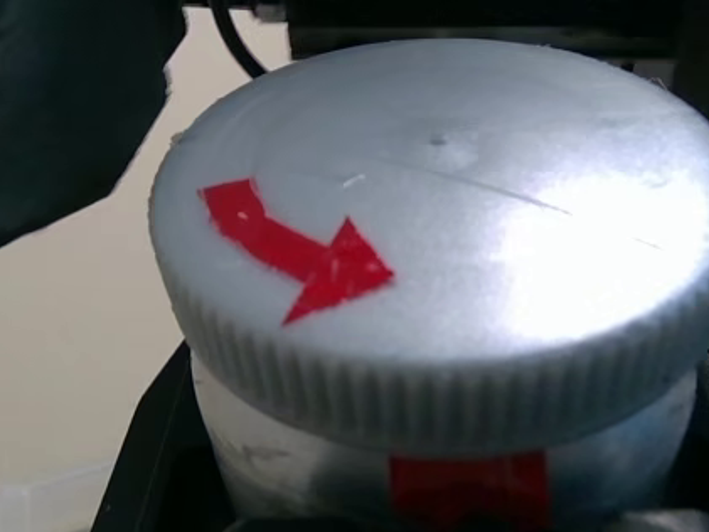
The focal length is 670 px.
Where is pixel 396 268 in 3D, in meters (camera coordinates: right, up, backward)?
(0.004, 0.000, -0.059)

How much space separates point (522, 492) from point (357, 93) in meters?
0.05

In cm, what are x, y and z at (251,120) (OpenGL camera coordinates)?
(-1.2, 1.8, -8.0)

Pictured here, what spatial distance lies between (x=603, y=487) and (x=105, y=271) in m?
0.31

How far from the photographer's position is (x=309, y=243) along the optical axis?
63 mm

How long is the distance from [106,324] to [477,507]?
27.2 centimetres

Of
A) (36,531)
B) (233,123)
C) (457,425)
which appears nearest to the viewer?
(457,425)

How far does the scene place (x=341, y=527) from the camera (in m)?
0.06

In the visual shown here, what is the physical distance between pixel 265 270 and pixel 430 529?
30 mm

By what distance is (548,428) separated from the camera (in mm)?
56

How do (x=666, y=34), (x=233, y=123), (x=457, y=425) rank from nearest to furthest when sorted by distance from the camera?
(x=457, y=425) < (x=233, y=123) < (x=666, y=34)

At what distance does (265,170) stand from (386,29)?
7.1cm

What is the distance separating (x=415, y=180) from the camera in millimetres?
68

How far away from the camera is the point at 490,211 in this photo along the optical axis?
64 millimetres

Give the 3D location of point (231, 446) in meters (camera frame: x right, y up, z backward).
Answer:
(-0.013, -0.020, -0.073)

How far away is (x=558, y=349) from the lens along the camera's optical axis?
5.3cm

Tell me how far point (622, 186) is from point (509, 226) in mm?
14

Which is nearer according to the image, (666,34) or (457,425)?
(457,425)

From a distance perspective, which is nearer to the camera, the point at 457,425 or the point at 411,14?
the point at 457,425

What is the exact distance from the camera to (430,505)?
0.206ft

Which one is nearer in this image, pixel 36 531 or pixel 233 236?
pixel 233 236

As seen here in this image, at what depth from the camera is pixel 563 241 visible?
6.0 centimetres

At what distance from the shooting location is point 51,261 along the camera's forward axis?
337 millimetres
